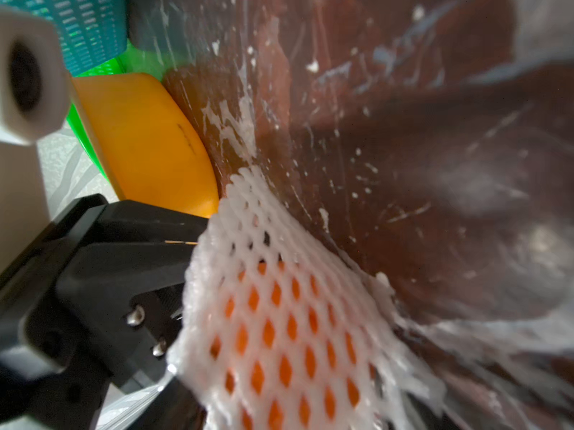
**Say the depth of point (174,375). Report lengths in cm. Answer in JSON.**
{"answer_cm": 7.8}

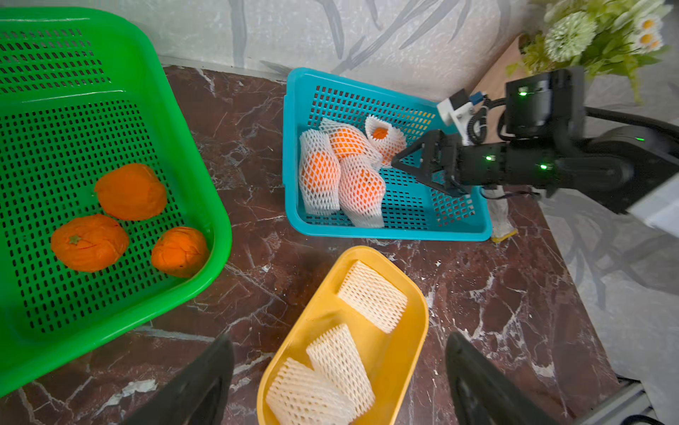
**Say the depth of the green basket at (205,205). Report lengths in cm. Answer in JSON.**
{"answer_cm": 27.9}

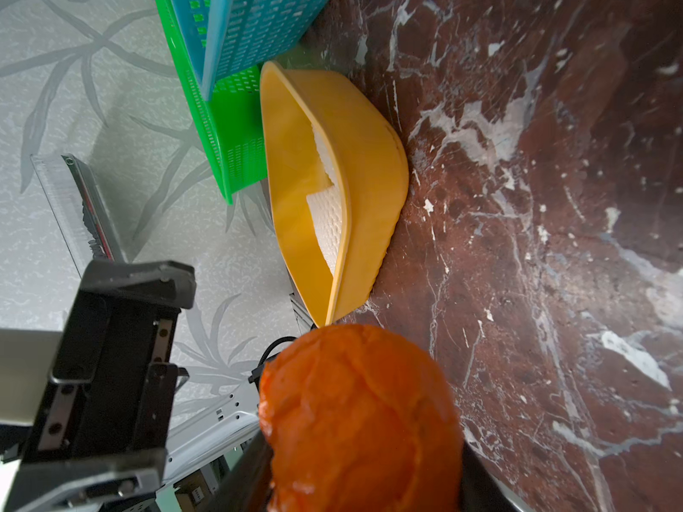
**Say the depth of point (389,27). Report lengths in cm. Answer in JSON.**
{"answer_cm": 19.0}

